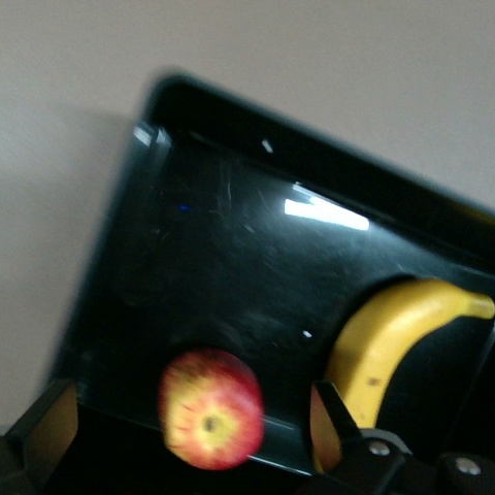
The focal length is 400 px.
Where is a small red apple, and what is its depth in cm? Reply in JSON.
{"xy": [209, 394], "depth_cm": 24.2}
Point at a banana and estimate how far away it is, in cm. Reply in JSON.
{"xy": [416, 306], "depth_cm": 27.6}
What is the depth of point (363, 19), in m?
0.283
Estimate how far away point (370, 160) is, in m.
0.198
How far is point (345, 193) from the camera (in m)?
0.287
